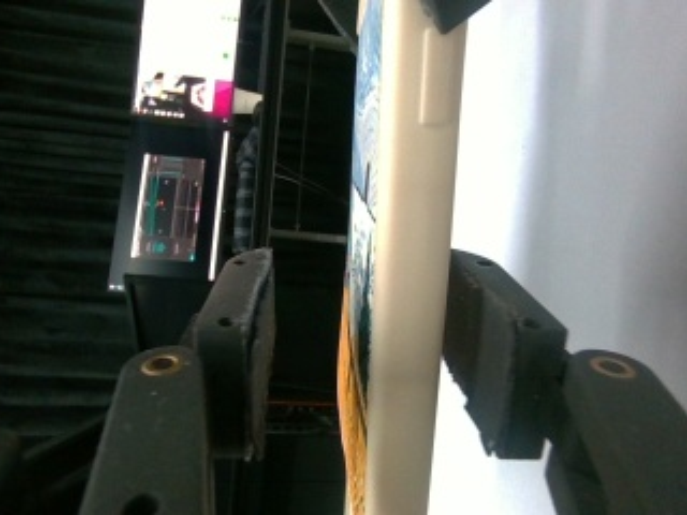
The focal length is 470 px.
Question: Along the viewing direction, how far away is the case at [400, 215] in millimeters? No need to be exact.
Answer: 65 millimeters

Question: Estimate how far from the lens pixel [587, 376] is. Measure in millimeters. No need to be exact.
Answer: 69 millimeters

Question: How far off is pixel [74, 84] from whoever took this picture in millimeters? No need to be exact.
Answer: 1952 millimeters

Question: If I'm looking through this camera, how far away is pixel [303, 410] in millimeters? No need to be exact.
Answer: 1664 millimeters

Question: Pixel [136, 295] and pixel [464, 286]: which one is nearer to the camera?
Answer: pixel [464, 286]

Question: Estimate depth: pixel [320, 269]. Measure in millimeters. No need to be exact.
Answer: 1761 millimeters

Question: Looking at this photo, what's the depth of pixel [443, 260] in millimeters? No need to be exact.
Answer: 72 millimeters

